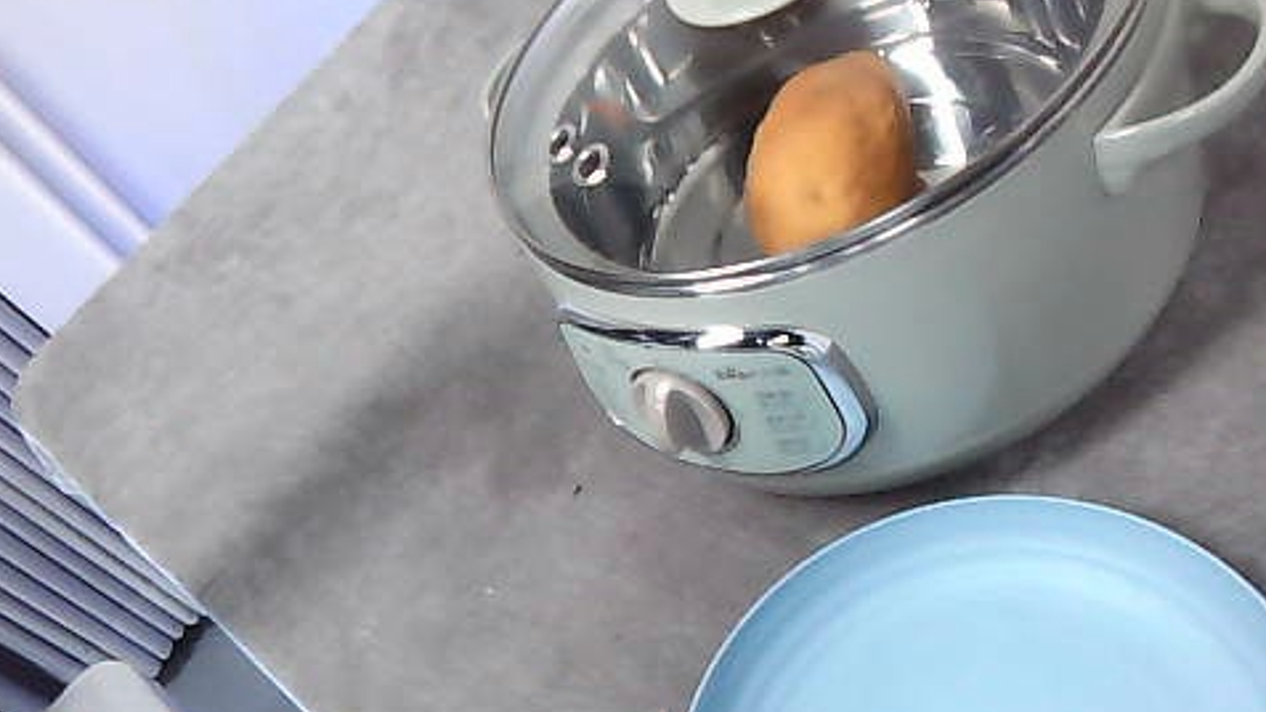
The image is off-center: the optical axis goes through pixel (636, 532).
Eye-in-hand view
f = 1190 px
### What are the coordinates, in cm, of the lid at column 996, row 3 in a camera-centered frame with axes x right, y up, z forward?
(13.5, 19.9, 45.2)

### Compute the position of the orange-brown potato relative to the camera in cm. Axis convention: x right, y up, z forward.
(7.0, 13.3, 43.1)

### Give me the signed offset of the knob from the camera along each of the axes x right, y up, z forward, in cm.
(1.4, 4.2, 41.2)

